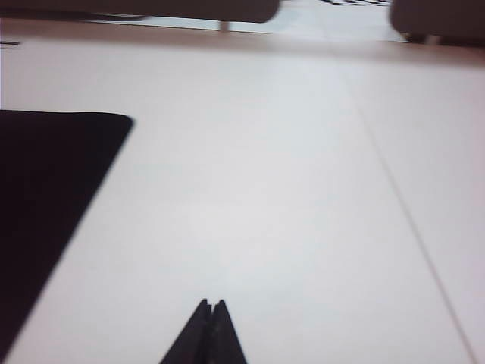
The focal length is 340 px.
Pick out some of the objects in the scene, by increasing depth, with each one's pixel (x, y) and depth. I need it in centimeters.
1. black mat: [52, 164], 32.1 cm
2. dark gray partition panel: [453, 18], 63.7 cm

